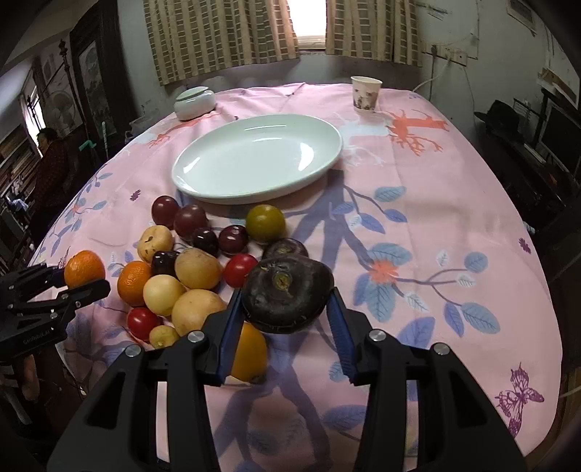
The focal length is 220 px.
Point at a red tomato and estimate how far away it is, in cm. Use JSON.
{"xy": [239, 266], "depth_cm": 17.7}
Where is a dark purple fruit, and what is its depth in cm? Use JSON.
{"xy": [285, 291], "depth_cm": 10.4}
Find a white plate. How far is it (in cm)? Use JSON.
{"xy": [255, 159], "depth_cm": 32.8}
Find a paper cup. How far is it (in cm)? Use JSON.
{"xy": [366, 87], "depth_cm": 39.4}
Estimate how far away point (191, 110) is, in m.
0.55
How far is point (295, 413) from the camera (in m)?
0.10
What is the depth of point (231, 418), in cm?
9.7
